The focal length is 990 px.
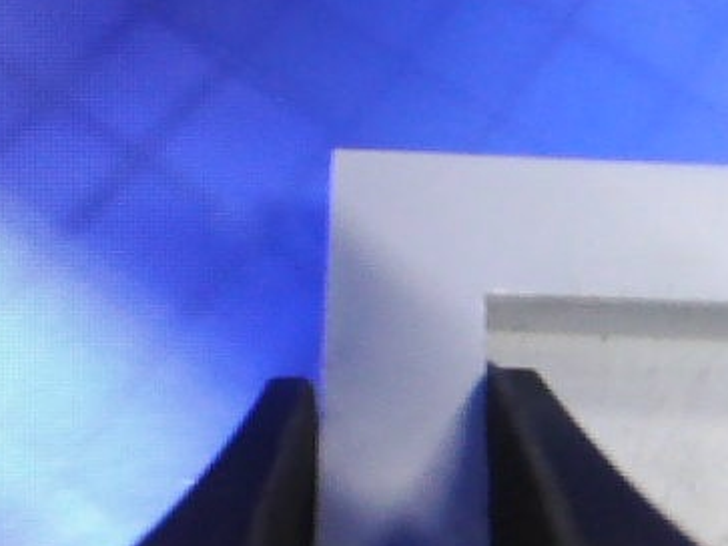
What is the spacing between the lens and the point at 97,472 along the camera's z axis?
0.709 feet

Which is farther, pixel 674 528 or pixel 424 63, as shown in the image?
pixel 424 63

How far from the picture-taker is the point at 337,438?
124mm

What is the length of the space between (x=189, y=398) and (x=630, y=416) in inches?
4.39

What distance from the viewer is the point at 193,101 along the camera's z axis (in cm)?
25.8

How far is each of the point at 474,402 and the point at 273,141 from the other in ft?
0.445

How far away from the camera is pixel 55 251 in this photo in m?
0.233

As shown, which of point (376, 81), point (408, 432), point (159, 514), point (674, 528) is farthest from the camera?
point (376, 81)

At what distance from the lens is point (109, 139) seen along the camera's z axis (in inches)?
9.84

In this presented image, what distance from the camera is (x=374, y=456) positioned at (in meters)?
0.124

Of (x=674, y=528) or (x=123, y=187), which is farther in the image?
(x=123, y=187)

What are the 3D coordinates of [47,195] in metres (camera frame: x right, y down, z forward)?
(-0.076, -0.019, 0.240)

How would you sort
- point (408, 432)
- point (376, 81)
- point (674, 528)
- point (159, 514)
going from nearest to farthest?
1. point (674, 528)
2. point (408, 432)
3. point (159, 514)
4. point (376, 81)

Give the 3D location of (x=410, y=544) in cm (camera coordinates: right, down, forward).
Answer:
(0.6, 3.2, 12.2)

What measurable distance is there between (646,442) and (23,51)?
0.640 ft

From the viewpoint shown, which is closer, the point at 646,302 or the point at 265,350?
the point at 646,302

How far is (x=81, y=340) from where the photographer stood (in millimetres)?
226

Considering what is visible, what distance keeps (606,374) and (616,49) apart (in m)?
0.144

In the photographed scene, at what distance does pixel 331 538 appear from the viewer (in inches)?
4.68

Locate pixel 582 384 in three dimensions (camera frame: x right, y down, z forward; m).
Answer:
(0.031, 0.016, 0.141)

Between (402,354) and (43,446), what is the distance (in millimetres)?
117

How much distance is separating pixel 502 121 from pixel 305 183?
5.3 centimetres

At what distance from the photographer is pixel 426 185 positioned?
14.0 centimetres
